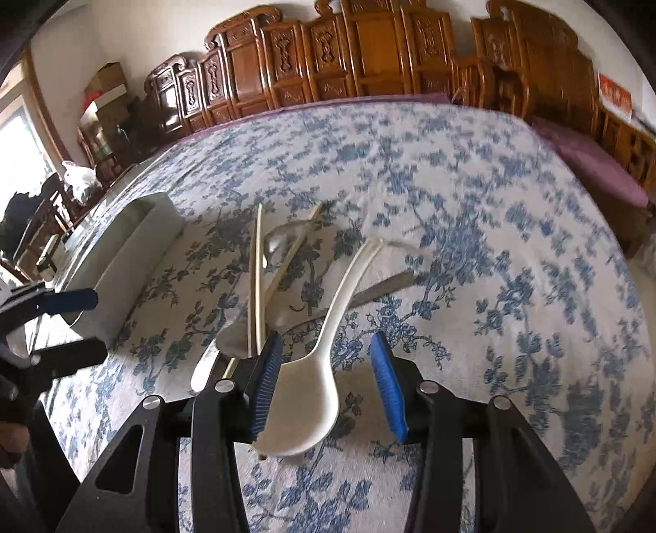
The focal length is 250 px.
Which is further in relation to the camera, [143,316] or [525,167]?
[525,167]

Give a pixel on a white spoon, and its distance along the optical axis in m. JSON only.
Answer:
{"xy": [312, 390], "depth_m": 0.130}

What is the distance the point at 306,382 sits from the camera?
5.31 inches

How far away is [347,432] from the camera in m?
0.121

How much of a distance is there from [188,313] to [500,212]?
0.306 m

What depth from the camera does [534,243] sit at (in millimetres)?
168

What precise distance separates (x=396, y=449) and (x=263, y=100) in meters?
1.470

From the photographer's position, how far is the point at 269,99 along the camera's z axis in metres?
1.069

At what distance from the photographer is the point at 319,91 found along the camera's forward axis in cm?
98.6

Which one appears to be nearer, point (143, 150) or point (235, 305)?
point (235, 305)

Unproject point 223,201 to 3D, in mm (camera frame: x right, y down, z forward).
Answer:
(-137, -100, 306)

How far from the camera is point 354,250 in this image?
204 millimetres

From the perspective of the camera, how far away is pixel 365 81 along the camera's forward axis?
89.1 cm

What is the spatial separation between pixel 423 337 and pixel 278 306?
0.105 metres

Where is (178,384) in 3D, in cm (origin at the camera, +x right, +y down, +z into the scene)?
(-11.4, 8.3, 15.6)

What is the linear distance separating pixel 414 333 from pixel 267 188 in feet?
0.808

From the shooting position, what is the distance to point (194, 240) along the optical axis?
0.265m
